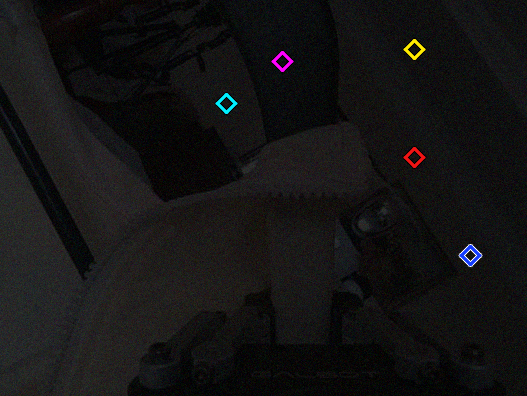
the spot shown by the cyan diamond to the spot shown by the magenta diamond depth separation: 3.54 metres
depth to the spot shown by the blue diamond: 3.39 metres
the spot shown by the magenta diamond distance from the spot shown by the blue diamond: 3.58 metres
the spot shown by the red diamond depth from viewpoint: 3.57 metres
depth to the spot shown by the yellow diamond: 3.35 metres
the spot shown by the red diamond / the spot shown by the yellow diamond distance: 0.80 metres
